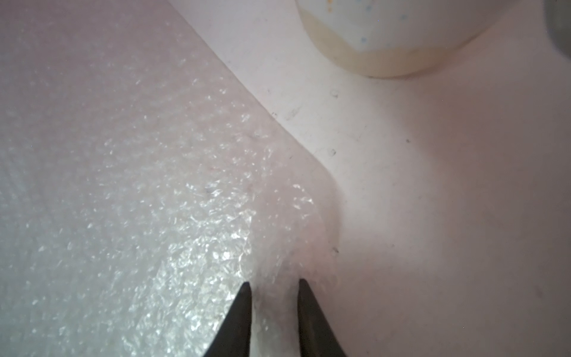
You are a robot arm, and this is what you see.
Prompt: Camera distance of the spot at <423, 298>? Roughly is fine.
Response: The camera is separated from the spot at <423, 298> by 0.09 m.

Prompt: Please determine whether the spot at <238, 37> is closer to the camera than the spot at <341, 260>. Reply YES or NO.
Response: NO

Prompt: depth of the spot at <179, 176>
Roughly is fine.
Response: Looking through the camera, the spot at <179, 176> is about 0.11 m away.

